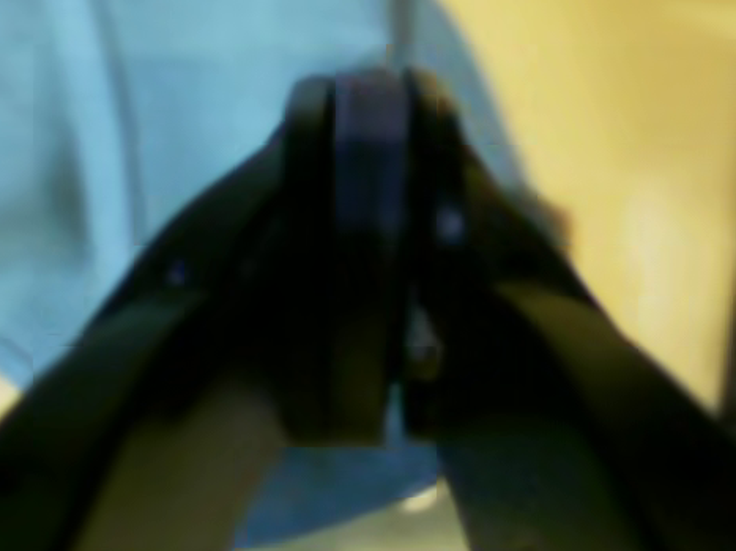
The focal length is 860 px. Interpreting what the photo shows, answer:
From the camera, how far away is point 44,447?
6.5 centimetres

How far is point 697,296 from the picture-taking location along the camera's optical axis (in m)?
0.17

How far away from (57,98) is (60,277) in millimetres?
33

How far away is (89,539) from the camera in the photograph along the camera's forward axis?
2.39 inches

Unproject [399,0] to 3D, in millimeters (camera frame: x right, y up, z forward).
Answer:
(6, 53, 163)

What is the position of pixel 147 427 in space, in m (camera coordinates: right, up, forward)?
(-0.018, -0.012, 0.071)

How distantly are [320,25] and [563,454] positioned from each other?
0.360 ft

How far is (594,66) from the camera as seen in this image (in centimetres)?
16.5

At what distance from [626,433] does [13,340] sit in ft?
0.39

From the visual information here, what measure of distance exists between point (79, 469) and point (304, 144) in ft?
0.16

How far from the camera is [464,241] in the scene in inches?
3.64

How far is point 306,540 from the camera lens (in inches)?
6.09

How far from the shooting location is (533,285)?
8.7 cm

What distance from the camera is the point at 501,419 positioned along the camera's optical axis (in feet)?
0.29

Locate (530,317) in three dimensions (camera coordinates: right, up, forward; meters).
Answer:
(0.015, -0.004, 0.081)

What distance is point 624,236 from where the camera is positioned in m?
0.16
